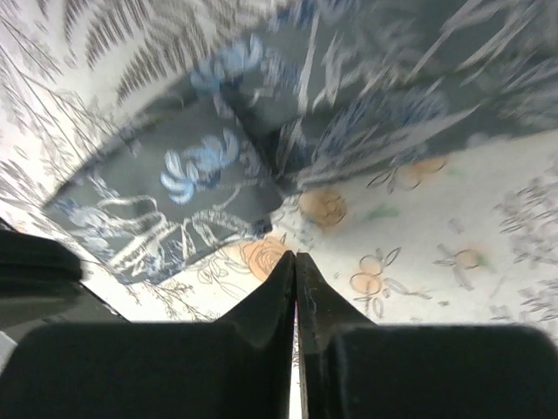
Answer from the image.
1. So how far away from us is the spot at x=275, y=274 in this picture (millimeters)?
115
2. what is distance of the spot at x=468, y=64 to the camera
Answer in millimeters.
97
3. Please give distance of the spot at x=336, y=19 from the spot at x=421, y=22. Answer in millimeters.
23
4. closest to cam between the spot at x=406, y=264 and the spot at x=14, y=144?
spot at x=406, y=264
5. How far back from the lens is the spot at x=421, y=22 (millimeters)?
96
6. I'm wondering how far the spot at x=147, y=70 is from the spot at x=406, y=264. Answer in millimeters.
127
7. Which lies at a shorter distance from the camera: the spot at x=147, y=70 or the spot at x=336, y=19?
spot at x=336, y=19
